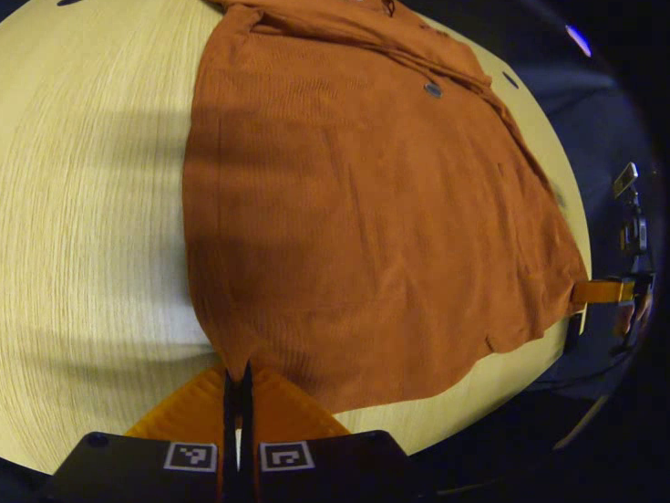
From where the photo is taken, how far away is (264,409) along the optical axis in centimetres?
10.5

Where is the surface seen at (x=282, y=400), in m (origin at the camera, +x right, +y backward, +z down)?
(-0.019, -0.114, 0.075)

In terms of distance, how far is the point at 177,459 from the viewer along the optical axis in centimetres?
5.6

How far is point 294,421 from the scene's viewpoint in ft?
0.319

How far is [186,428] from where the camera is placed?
0.078 m

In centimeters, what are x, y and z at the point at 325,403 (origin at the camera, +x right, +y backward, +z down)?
(0.2, -18.8, 12.4)

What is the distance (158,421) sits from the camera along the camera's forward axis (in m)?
0.078

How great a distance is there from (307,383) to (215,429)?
0.348 feet

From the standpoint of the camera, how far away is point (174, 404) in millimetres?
94

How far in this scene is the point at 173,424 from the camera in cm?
7.9

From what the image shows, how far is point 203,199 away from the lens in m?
0.173

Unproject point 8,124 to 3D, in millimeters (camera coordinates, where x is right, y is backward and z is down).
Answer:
(-273, -107, -139)

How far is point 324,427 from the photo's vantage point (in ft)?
0.307
